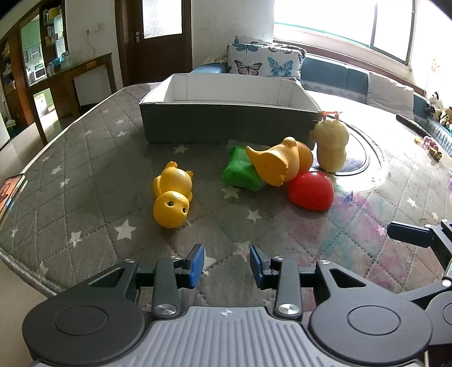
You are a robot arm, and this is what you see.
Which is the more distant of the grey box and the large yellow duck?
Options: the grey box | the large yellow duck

the grey box

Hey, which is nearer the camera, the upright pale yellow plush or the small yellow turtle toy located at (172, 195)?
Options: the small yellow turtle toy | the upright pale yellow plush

the small yellow turtle toy

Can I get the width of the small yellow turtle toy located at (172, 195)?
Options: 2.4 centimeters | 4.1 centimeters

4.1 centimeters

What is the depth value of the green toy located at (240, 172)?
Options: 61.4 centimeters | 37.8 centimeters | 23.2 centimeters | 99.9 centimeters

23.2 centimeters

